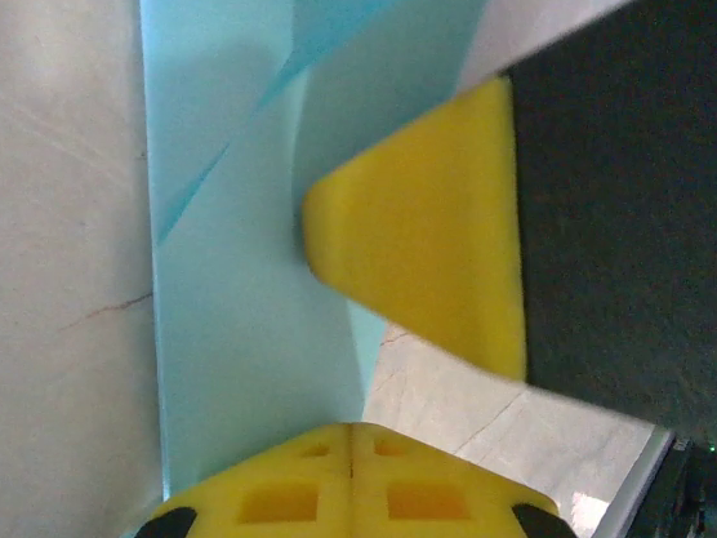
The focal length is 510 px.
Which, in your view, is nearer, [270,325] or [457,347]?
[457,347]

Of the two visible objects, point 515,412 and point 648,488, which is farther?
point 648,488

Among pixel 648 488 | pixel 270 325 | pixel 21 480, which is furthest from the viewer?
pixel 648 488

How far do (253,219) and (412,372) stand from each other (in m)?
0.055

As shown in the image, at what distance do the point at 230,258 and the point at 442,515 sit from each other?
49 millimetres

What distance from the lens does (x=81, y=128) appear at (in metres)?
0.061

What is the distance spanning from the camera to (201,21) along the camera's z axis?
72mm

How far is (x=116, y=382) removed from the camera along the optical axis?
0.067m

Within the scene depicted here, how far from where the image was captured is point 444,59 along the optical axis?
0.116 m

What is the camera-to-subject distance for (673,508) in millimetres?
295

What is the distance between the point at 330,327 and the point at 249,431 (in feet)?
0.078

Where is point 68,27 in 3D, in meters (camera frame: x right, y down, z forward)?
(-0.035, -0.029, 0.059)

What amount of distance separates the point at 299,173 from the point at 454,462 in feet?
0.173

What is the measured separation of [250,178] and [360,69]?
34 millimetres

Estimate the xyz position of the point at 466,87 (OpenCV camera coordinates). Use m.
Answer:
(0.026, -0.044, 0.123)

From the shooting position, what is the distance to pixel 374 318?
105 mm

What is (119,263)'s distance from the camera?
6.6 cm

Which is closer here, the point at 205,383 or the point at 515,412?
the point at 205,383

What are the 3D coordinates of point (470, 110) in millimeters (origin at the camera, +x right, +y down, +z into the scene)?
(12, -17, 56)

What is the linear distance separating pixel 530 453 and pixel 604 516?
105 mm

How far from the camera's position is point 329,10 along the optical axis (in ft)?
0.293

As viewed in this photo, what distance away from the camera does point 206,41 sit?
72 millimetres

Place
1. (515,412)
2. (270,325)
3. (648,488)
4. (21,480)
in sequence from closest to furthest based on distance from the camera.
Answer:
(21,480) → (270,325) → (515,412) → (648,488)
